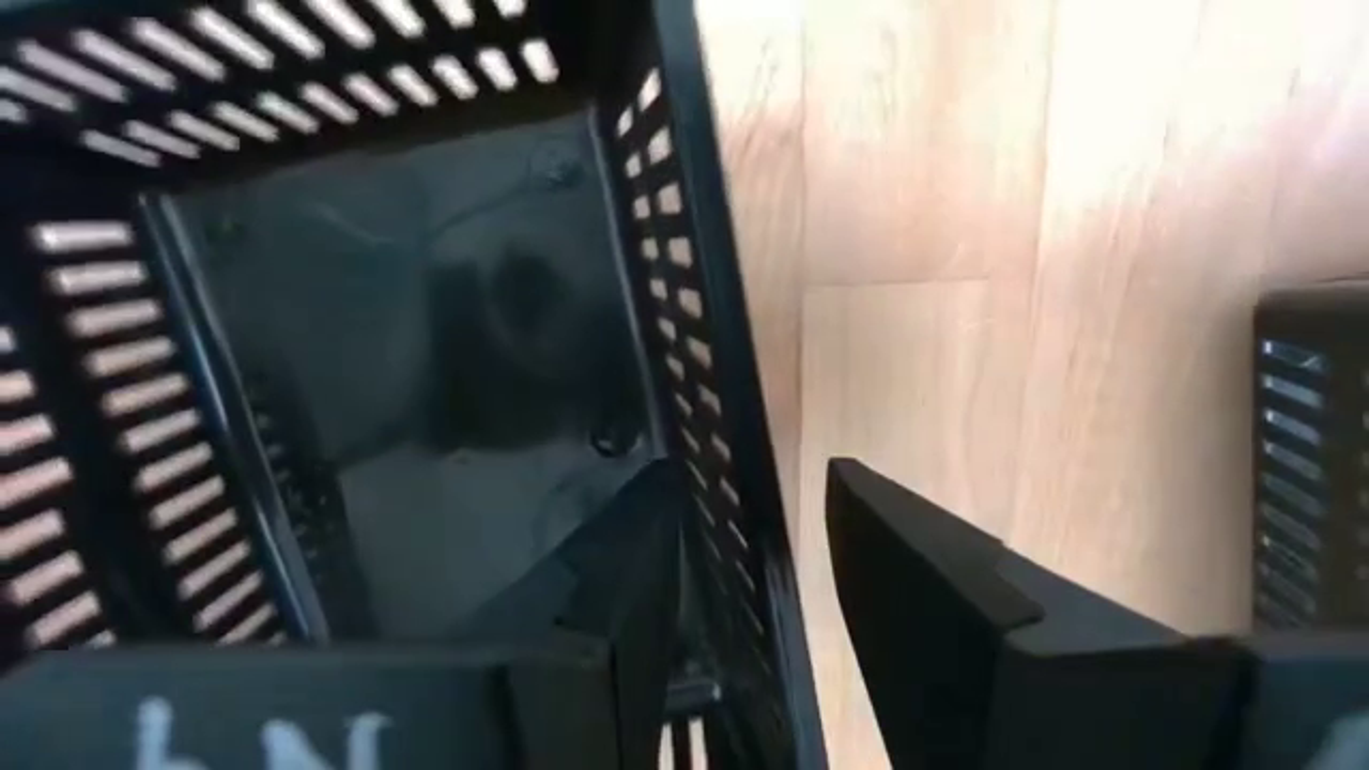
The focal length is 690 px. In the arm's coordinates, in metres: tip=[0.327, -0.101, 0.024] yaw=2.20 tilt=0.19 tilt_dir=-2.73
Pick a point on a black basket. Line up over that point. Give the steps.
Black basket: pixel (386, 321)
Where the gripper would land: (726, 445)
Offset right in the image ≈ -0.068 m
Offset up in the image ≈ 0.025 m
Image right, in the arm's axes = (cos(yaw), sin(yaw)) = (cos(2.20), sin(2.20)) = (-0.589, 0.808)
Image up, in the arm's axes = (-sin(yaw), cos(yaw)) = (-0.808, -0.589)
Move = offset right · image right + offset up · image up = -0.068 · (-0.589, 0.808) + 0.025 · (-0.808, -0.589) = (0.020, -0.070) m
Goal = tip + move = (0.327, -0.101) + (0.020, -0.070) = (0.347, -0.171) m
Distance to move = √(0.020² + (-0.070)²) = 0.073 m
Lined up before moving (within 0.02 m)? 0.073 ≥ 0.02, so no
